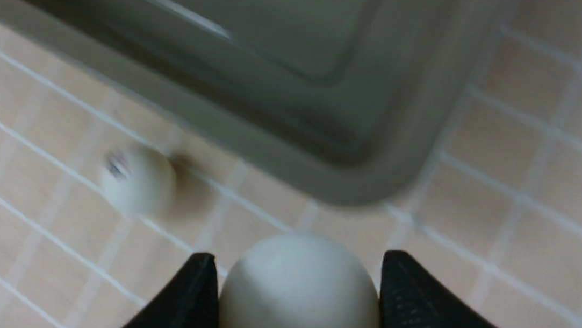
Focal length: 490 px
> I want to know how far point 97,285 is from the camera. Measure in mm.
291 mm.
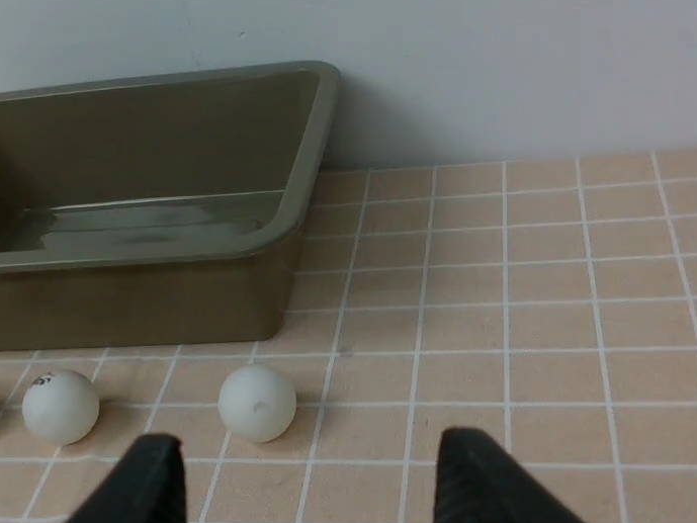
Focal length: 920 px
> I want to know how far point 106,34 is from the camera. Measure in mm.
655 mm.
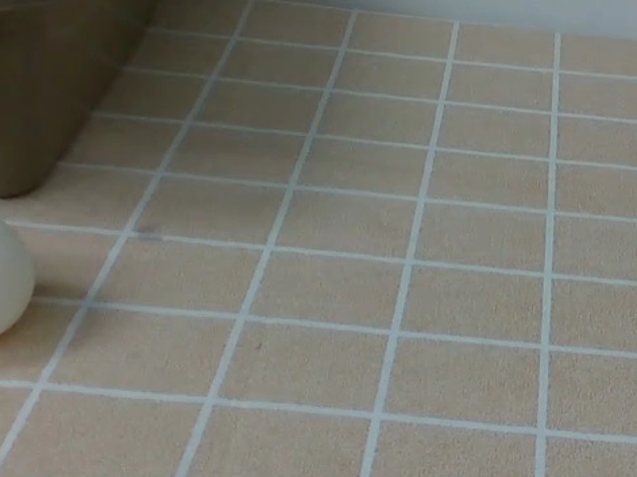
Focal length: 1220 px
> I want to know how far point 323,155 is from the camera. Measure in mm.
477 mm.
